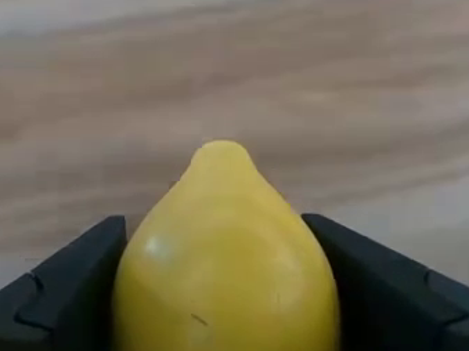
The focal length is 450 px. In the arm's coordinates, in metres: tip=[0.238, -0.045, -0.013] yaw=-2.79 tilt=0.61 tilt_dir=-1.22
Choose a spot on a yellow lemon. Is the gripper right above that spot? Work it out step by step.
Yellow lemon: at (224, 285)
Spot straight below the gripper: (221, 231)
Gap right in the picture: about -0.002 m
Gap up in the picture: about -0.011 m
Picture right, in the arm's axes = (cos(yaw), sin(yaw)) = (cos(-2.79), sin(-2.79)) = (-0.939, -0.344)
Picture up, in the arm's axes = (-sin(yaw), cos(yaw)) = (0.344, -0.939)
Move = gap right * picture right + gap up * picture up = -0.002 * (-0.939, -0.344) + (-0.011) * (0.344, -0.939) = (-0.002, 0.011) m
Target = tip + move = (0.238, -0.045) + (-0.002, 0.011) = (0.236, -0.034) m
Distance to move = sqrt((-0.002)^2 + 0.011^2) = 0.011 m
Lined up (within 0.02 m)? 0.011 < 0.02, so yes
